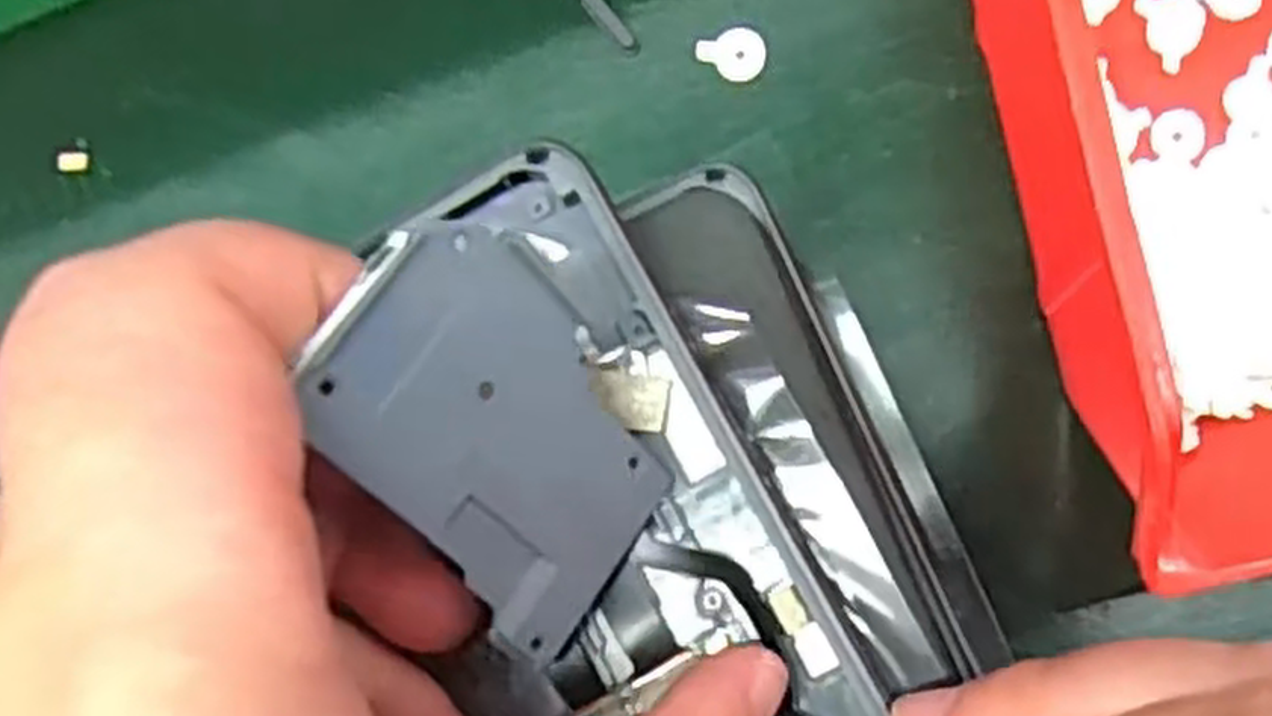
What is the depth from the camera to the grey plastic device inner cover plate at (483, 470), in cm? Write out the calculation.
Edge pixels: (354, 283), (623, 563)
True size across the line of sight ≈ 4.7 cm
Size in the image = √((623 - 354)² + (563 - 283)²) = 388 px
Focal length ≈ 1180 px
Depth = focal length × true size / size in the image = 1180 × 4.7 / 388 = 14.3 cm
